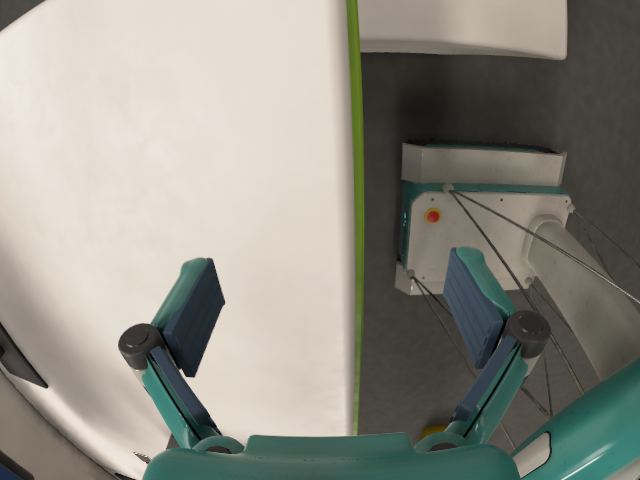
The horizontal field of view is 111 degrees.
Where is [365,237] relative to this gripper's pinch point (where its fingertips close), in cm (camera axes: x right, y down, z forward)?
(15.5, -2.4, 102.0)

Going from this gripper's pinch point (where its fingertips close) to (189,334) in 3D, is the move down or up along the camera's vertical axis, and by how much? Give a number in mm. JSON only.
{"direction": "down", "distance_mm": 18}

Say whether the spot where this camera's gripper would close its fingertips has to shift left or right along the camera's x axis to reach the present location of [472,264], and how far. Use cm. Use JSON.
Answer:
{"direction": "right", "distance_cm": 5.1}

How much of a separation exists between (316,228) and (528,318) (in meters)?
0.196

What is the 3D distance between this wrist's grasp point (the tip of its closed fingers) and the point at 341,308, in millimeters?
183

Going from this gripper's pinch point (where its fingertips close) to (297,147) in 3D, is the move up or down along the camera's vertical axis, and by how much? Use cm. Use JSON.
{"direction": "up", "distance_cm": 8.2}

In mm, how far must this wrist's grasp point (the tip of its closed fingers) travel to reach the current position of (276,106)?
142

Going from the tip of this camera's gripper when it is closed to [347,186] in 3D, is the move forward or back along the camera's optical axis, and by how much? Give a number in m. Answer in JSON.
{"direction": "forward", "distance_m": 0.116}

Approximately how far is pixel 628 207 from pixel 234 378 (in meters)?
1.587

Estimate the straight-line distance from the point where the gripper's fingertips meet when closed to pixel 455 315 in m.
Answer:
0.053

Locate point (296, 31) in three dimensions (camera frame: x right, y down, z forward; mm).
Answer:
(-16, -139, 190)

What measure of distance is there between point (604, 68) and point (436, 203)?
33.44 inches

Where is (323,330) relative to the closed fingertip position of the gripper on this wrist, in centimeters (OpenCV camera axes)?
(-0.1, 7.7, 19.2)

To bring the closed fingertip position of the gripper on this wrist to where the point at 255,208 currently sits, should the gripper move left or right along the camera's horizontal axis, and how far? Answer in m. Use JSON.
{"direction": "left", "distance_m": 0.057}

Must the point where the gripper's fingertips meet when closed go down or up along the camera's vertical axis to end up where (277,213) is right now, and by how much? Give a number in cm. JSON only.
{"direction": "up", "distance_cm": 3.6}

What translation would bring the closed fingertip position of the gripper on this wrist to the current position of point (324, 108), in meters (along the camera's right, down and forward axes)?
(-0.002, -0.106, 0.082)

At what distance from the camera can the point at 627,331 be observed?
430 millimetres

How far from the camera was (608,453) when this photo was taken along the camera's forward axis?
0.616ft

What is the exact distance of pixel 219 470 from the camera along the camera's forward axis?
0.046 meters

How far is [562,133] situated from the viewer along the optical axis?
886mm
